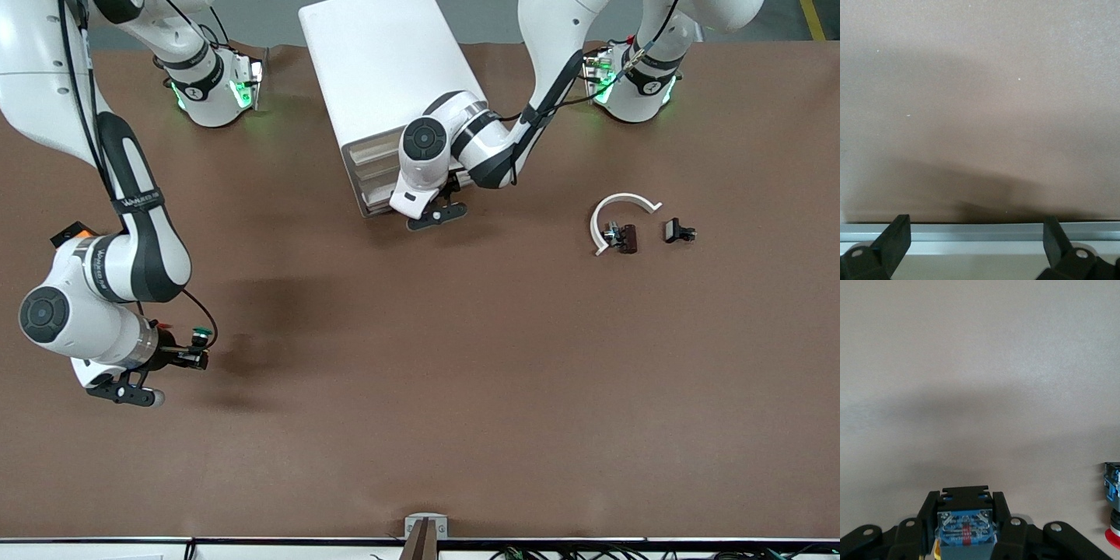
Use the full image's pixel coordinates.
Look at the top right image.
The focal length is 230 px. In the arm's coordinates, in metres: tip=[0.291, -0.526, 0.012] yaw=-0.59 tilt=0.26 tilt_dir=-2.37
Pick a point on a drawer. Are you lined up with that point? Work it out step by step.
Drawer: pixel (1106, 232)
Spot straight below the gripper: (980, 208)
Error right in the picture: about 0.098 m
Error up in the picture: about -0.009 m
Picture right, in the arm's axes = (cos(yaw), sin(yaw)) = (cos(-0.59), sin(-0.59)) = (0.831, -0.556)
Picture up, in the arm's axes = (-sin(yaw), cos(yaw)) = (0.556, 0.831)
Move = error right * picture right + error up * picture up = 0.098 * (0.831, -0.556) + (-0.009) * (0.556, 0.831) = (0.076, -0.062) m
Goal = tip + move = (0.291, -0.526) + (0.076, -0.062) = (0.367, -0.588) m
Length of the move = sqrt(0.076^2 + (-0.062)^2) = 0.098 m
Lined up (within 0.02 m)? 0.098 >= 0.02, so no
